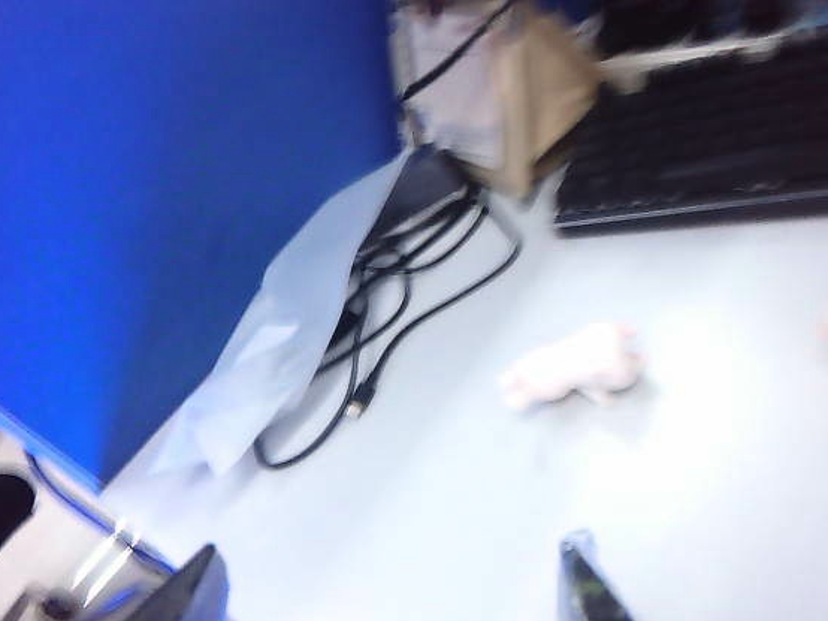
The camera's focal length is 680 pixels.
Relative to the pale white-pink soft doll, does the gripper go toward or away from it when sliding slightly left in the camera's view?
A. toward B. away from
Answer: B
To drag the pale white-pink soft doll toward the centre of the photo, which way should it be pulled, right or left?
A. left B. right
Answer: A
